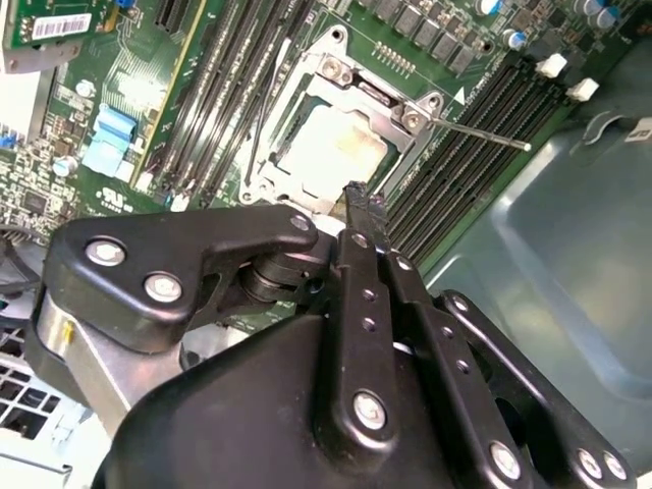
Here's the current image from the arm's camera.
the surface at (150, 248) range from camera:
7.7cm
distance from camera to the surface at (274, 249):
10.3cm
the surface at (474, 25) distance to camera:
17.9cm
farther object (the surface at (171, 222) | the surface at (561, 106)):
the surface at (561, 106)
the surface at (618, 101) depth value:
18.0cm
